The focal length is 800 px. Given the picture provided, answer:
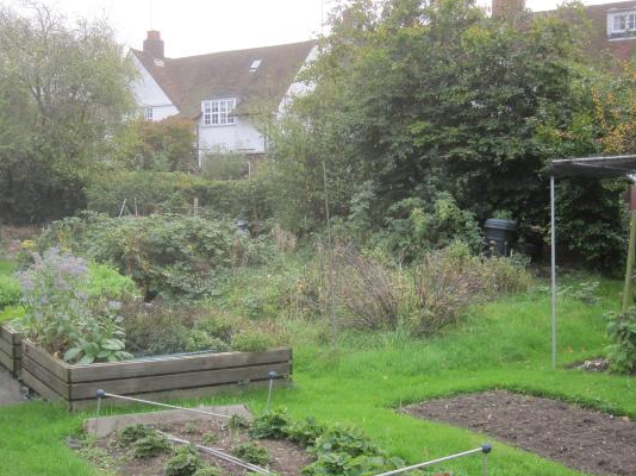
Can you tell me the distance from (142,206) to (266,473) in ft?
64.5

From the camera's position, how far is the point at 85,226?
15714mm

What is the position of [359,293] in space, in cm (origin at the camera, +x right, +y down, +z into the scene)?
(52, 71, 1023)

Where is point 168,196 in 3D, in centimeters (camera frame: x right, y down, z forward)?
(-458, -126, 2445)

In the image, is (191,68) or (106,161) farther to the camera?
(191,68)

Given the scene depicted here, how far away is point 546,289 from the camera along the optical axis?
12788mm

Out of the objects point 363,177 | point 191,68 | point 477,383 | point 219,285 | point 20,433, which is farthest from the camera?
point 191,68

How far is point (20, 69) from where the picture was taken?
23787 millimetres

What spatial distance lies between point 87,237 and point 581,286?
29.0 feet

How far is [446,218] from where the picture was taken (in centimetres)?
1492

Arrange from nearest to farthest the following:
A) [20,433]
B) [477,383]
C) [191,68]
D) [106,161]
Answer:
1. [20,433]
2. [477,383]
3. [106,161]
4. [191,68]

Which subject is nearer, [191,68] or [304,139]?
[304,139]

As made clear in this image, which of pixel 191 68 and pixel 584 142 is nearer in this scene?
pixel 584 142

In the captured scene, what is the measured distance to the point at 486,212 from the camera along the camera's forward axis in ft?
53.1

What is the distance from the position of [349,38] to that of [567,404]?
54.2 ft

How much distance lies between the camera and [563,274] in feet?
50.2

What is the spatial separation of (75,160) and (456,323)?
56.7 ft

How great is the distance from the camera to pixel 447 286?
1014 centimetres

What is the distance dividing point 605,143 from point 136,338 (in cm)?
884

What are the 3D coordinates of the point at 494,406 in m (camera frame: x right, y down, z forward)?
(1.59, 1.51, 7.20)

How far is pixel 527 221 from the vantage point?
1605 centimetres

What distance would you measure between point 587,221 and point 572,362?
703cm

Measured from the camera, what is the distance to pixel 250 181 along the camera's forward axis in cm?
2388
